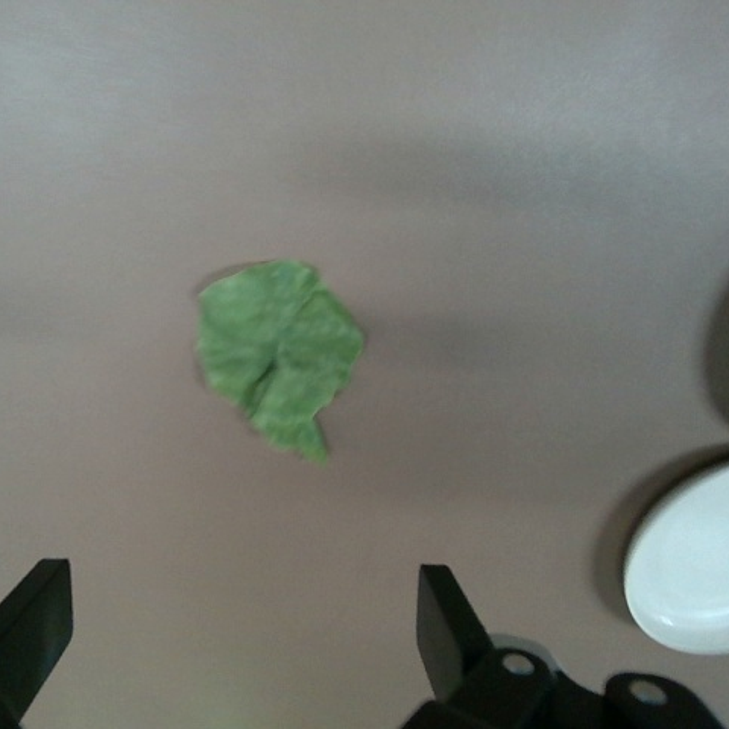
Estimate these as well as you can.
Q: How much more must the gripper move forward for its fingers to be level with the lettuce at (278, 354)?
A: 246 millimetres
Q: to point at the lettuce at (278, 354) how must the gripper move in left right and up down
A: 7 millimetres to the right / 52 millimetres up
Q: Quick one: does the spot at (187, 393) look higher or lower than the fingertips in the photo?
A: higher
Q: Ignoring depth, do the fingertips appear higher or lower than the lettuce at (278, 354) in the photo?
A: lower
